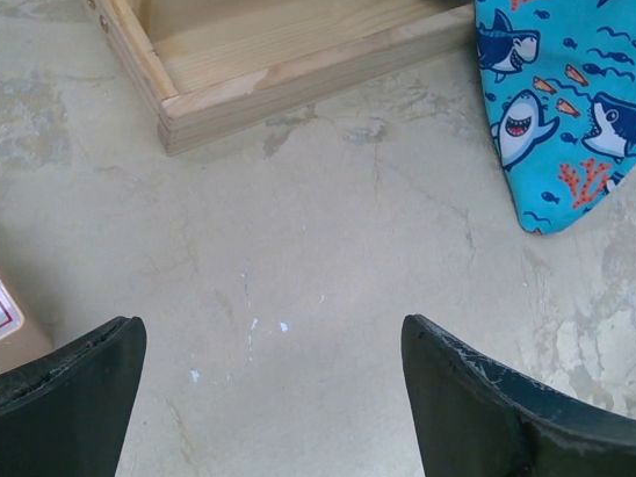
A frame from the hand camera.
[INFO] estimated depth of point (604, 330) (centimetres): 45.5
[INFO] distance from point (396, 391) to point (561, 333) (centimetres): 16.9
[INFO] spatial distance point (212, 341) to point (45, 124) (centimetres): 20.1
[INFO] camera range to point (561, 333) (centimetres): 43.9
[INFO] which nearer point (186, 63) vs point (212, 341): point (212, 341)
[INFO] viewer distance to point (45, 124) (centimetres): 35.7
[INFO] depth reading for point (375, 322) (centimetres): 38.7
